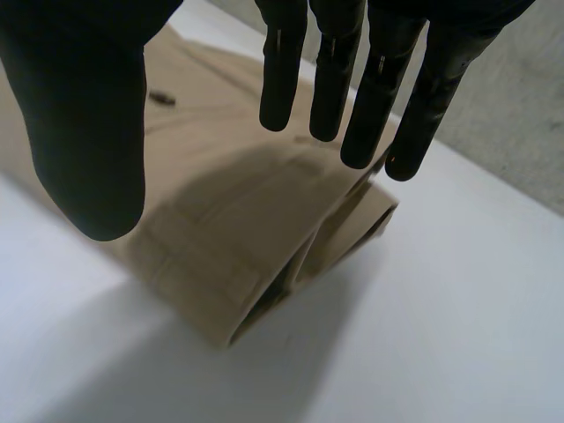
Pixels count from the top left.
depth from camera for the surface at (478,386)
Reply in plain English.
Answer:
Seen from the camera, the surface at (478,386) lies at a depth of 208 mm.
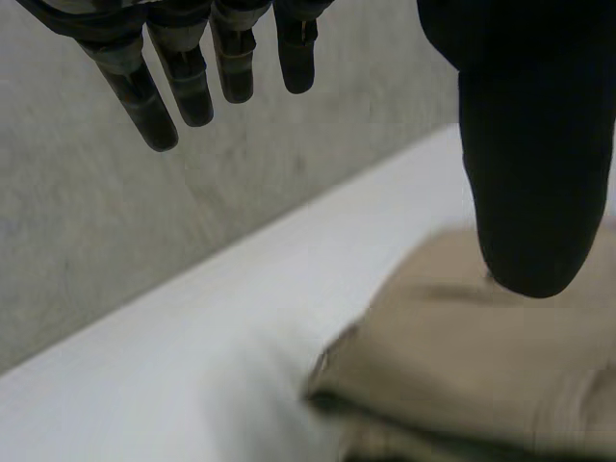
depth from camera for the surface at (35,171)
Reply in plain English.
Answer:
Seen from the camera, the surface at (35,171) lies at a depth of 533 mm.
